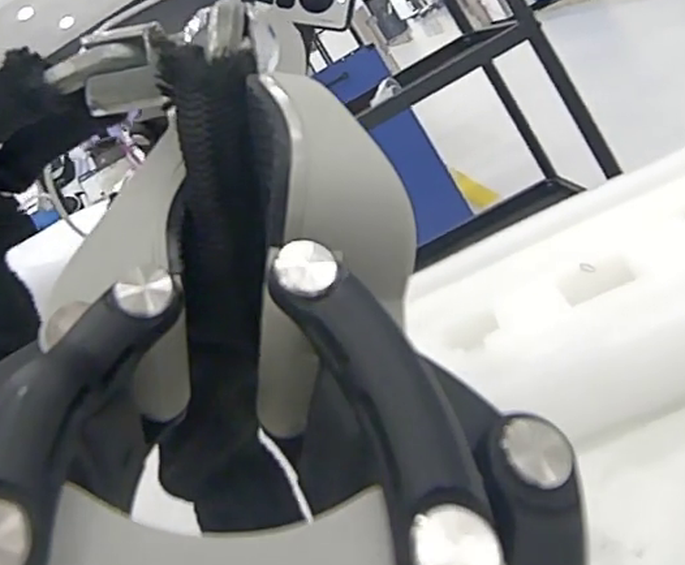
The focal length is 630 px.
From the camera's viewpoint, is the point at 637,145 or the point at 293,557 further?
the point at 637,145

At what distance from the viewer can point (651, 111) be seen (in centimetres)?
232.6

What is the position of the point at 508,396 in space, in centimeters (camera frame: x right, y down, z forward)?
(8.7, 6.0, 37.8)

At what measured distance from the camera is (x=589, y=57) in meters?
3.33

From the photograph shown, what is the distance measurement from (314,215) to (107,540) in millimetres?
51

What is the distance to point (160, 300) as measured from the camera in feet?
0.29

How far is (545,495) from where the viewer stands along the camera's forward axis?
0.255ft

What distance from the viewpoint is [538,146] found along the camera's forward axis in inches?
50.49

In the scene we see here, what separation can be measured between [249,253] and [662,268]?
366 millimetres

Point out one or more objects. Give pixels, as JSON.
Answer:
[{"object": "lock", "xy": [111, 82]}]

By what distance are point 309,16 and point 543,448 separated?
0.25 meters

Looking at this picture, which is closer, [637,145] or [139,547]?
[139,547]

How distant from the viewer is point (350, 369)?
0.08 metres

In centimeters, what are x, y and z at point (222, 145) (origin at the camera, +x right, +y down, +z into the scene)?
(-2.1, -2.3, 10.4)

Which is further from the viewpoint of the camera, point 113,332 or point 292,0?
point 292,0

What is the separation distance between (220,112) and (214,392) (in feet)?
0.17

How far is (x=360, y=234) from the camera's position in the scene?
101 millimetres

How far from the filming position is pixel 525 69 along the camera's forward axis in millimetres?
3679
